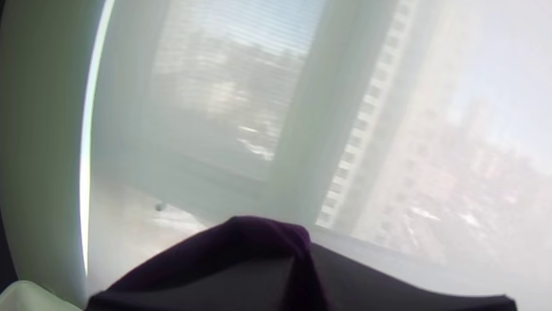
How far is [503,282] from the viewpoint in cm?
62.3

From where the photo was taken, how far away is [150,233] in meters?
0.720

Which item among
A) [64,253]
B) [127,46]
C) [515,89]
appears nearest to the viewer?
[515,89]

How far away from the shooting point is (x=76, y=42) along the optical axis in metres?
0.617

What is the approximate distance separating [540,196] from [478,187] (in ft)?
0.673

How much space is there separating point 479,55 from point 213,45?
545mm

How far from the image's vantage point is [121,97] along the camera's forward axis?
2.091ft

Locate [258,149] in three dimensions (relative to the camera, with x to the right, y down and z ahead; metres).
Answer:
(-0.036, -0.013, 0.625)

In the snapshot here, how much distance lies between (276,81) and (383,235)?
409mm

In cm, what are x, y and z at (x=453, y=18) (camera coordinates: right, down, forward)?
(34.5, -28.1, 49.1)

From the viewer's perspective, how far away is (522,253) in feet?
1.943

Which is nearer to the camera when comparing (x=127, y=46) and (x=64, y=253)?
(x=127, y=46)

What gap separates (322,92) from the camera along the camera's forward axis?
22.83 inches

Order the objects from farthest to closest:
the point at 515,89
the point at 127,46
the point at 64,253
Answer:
the point at 64,253
the point at 127,46
the point at 515,89

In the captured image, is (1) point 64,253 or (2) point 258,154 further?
(1) point 64,253

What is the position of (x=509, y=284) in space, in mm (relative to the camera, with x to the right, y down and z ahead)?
(656, 362, 622)

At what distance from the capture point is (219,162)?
2.108 feet

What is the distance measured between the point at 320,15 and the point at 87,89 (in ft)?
1.876

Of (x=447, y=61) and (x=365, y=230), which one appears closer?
(x=447, y=61)

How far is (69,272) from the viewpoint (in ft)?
2.731

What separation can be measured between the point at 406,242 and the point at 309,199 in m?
0.250

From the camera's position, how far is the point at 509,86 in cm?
50.0

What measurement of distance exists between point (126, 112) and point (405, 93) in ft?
1.991
